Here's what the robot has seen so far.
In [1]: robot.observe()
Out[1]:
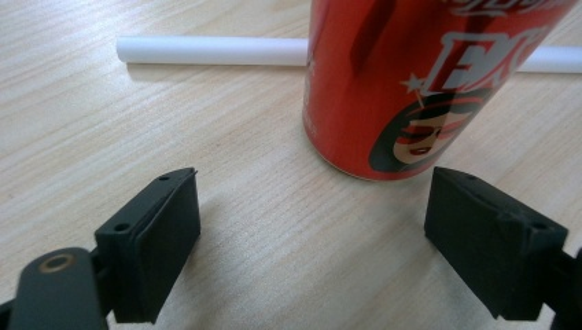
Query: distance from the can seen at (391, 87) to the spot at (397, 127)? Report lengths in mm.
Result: 15
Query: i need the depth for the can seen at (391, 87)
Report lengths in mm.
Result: 69
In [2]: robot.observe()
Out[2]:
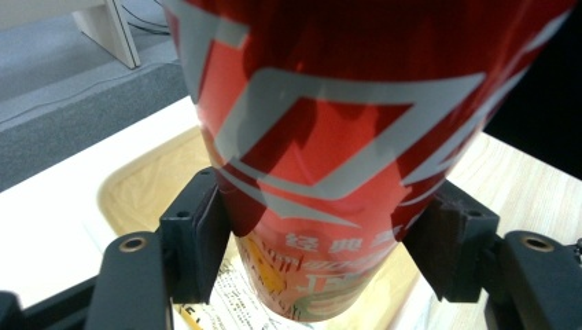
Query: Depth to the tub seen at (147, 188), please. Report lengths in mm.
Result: 178
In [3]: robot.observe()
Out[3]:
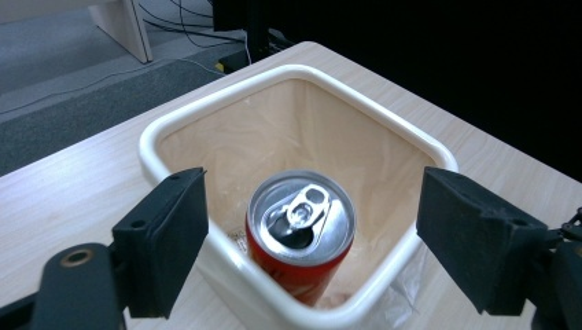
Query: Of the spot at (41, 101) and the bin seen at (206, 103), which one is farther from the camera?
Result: spot at (41, 101)
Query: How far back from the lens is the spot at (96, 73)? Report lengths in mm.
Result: 1425
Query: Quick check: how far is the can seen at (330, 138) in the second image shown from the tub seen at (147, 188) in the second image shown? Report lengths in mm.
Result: 164
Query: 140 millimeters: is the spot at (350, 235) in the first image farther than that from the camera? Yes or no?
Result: no
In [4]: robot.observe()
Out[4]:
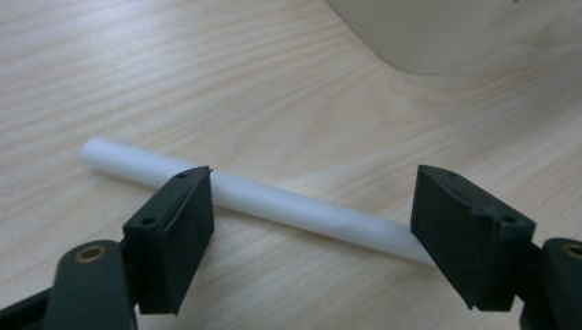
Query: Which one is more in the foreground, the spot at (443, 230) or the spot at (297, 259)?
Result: spot at (443, 230)
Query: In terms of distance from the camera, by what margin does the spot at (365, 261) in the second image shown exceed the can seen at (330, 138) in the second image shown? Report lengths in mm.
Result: 34
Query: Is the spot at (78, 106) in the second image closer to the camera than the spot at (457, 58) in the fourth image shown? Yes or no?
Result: no
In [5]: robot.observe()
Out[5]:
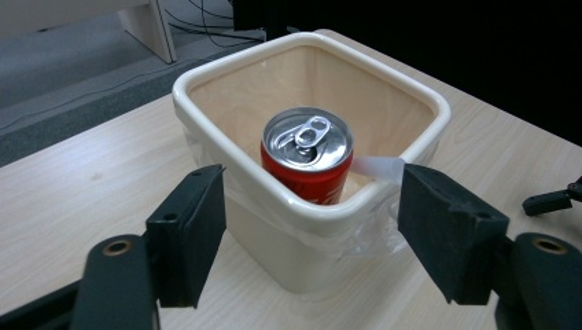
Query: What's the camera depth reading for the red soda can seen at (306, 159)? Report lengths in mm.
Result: 168
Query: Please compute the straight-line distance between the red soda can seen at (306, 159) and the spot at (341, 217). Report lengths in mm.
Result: 38
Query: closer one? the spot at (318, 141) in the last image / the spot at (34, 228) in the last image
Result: spot at (318, 141) in the last image
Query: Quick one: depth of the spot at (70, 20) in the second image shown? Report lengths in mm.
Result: 1718
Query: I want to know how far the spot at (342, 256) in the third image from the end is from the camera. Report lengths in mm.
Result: 140
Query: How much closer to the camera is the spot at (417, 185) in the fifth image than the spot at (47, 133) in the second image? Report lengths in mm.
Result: 1085
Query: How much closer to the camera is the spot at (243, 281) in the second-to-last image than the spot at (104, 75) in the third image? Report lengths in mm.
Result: 1318
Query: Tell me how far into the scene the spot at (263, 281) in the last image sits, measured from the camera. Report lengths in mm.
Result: 271
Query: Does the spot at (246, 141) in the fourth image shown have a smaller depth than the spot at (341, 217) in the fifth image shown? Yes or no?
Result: yes
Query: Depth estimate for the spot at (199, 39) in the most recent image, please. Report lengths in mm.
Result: 1777
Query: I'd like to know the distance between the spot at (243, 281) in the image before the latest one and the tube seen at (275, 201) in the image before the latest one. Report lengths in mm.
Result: 28
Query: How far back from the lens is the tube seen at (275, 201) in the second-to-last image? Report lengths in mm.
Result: 105
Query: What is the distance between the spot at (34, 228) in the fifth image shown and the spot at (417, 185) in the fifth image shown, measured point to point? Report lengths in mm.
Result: 357
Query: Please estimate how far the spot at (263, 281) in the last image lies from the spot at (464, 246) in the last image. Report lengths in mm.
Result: 229
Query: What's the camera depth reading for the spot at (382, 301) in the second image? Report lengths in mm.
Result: 258
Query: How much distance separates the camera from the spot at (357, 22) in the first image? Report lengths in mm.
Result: 61
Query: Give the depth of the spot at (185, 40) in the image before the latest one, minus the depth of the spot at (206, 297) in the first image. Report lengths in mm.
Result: 56
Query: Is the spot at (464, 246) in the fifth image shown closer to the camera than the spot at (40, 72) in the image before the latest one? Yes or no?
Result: yes
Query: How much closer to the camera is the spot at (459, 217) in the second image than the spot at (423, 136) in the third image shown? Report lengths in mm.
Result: 134
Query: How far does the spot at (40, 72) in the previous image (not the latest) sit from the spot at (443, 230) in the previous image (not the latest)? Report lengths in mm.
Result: 168
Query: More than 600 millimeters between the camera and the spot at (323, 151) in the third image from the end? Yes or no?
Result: no
